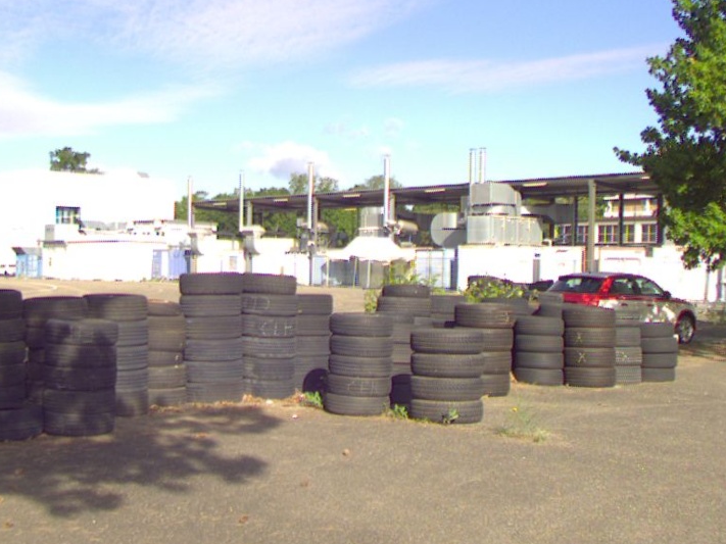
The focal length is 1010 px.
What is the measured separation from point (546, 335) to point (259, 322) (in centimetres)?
469

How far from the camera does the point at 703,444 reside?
873cm

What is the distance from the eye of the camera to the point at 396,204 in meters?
74.7

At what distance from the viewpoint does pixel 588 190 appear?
67.4 meters

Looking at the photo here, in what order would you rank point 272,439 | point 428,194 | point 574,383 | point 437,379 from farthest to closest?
point 428,194 > point 574,383 > point 437,379 > point 272,439

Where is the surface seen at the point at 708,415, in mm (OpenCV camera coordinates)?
(3281, 1345, 10475)

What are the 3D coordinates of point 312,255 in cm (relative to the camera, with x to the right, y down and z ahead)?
(-405, -118, 7961)

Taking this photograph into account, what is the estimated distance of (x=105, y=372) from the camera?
27.1ft

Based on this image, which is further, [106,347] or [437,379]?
[437,379]

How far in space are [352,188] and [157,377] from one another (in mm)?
66203

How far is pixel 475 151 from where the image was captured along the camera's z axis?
67.3 m

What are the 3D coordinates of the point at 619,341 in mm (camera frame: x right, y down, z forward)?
(3355, 899, 14260)

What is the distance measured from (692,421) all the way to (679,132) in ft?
36.3

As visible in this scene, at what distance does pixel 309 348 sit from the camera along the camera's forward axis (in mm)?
11254

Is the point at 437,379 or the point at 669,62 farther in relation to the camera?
the point at 669,62

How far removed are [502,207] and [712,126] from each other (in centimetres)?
4688

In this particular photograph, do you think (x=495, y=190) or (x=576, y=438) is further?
(x=495, y=190)

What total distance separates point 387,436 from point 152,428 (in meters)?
1.97

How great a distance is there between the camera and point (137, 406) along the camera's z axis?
9263 millimetres

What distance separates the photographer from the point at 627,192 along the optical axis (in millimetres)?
65632

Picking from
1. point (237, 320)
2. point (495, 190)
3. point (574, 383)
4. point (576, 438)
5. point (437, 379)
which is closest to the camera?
point (576, 438)

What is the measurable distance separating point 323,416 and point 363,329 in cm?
92

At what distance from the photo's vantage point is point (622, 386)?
1339cm
